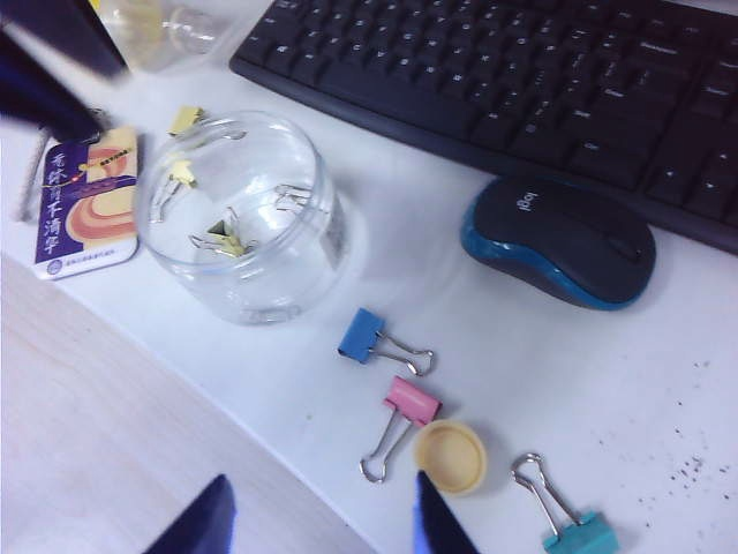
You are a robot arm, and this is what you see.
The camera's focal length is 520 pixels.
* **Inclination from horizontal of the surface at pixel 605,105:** 5 degrees
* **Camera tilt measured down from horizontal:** 60 degrees
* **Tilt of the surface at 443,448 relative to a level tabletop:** 6 degrees
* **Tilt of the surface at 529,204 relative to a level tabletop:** 6 degrees
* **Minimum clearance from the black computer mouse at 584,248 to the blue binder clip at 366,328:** 5.1 centimetres
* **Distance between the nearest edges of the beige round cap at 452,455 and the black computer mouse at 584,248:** 7.7 centimetres
